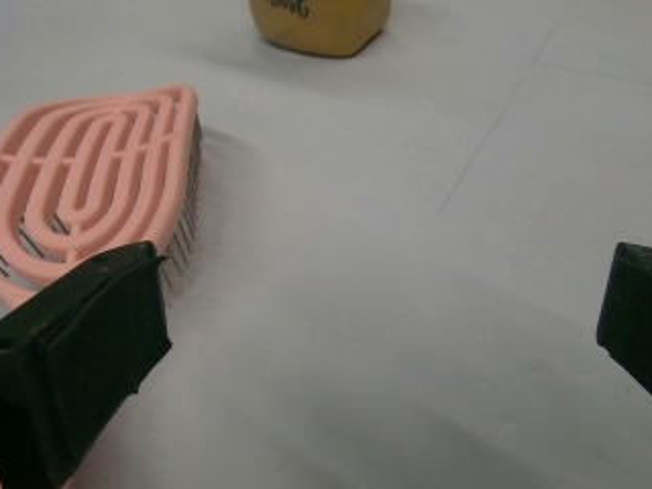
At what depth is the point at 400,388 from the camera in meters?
0.131

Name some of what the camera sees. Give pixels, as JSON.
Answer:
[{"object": "pot", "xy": [320, 21]}]

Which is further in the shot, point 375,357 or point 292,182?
point 292,182

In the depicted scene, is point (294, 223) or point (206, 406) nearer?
point (206, 406)

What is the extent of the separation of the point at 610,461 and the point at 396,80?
19.9cm

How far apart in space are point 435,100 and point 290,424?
17.3 cm

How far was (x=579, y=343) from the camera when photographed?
0.440 feet

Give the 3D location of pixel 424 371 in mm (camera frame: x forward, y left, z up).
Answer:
(133, -30, -39)

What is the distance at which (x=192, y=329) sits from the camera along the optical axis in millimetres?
151

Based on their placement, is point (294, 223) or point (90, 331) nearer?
point (90, 331)

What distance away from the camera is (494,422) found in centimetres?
12.2

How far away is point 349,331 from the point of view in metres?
0.145

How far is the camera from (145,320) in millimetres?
81

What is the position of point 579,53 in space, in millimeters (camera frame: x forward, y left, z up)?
(243, -144, 108)

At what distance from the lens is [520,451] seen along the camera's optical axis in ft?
0.382

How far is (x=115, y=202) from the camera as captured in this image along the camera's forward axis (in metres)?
0.147

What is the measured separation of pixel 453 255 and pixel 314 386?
0.069 meters

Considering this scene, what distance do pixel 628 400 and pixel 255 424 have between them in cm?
10.7
